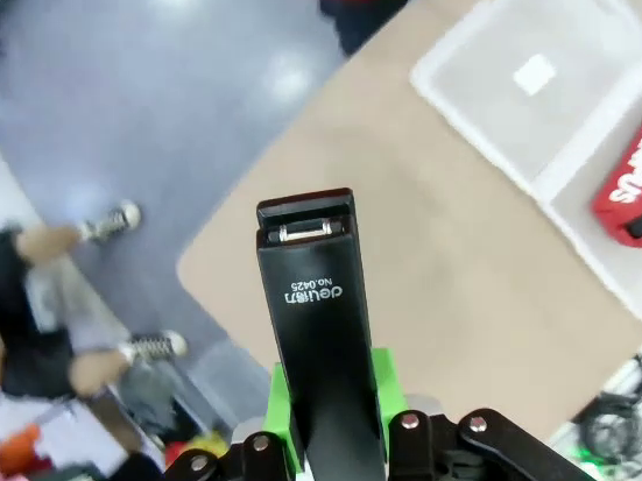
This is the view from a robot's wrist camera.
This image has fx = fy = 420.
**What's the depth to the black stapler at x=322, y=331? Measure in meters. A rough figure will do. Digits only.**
0.12

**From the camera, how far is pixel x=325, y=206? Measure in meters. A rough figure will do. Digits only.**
0.12

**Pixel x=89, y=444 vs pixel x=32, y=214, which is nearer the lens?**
pixel x=89, y=444

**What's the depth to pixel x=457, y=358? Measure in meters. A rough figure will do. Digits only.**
0.55

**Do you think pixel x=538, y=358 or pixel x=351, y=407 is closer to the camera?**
pixel x=351, y=407

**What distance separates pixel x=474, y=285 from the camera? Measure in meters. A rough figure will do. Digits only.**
0.53

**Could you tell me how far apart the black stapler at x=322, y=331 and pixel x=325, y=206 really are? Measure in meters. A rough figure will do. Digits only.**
0.03

